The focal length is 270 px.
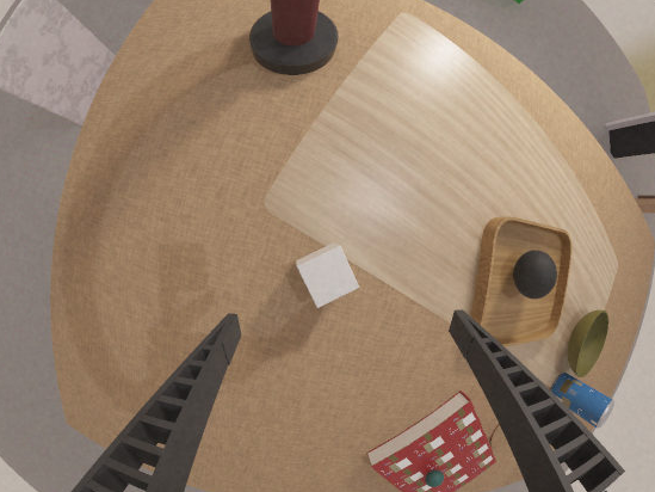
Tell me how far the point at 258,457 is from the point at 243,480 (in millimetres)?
64

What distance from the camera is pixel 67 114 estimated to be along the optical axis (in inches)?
26.44

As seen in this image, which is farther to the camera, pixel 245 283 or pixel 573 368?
pixel 573 368

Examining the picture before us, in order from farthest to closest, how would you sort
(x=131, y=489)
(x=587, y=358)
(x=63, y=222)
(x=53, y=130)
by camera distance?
(x=131, y=489) > (x=53, y=130) > (x=587, y=358) > (x=63, y=222)

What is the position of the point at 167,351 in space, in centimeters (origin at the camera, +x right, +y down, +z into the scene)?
(-16.9, 11.1, 22.9)

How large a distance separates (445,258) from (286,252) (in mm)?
163

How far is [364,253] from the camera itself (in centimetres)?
24.8

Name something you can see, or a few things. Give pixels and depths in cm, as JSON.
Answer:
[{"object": "tray", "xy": [504, 299], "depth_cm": 27.3}, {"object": "bowl", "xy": [589, 344], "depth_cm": 30.3}, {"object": "book", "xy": [437, 449], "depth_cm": 25.5}, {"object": "block", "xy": [327, 274], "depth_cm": 20.6}, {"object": "ball", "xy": [535, 274], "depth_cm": 22.5}, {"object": "can", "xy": [578, 395], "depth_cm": 25.0}]

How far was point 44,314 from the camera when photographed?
2.769ft

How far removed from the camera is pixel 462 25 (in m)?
0.246

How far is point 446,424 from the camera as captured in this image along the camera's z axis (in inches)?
9.93

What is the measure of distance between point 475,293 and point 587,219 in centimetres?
29.6

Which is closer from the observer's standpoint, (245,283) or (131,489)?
(245,283)

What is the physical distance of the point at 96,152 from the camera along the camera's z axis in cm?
20.2

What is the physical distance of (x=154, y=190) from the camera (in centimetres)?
21.8

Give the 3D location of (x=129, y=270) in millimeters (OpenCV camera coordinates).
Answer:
(-203, 23, 219)

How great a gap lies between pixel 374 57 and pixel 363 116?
0.078m

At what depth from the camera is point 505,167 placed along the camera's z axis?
26.4 cm
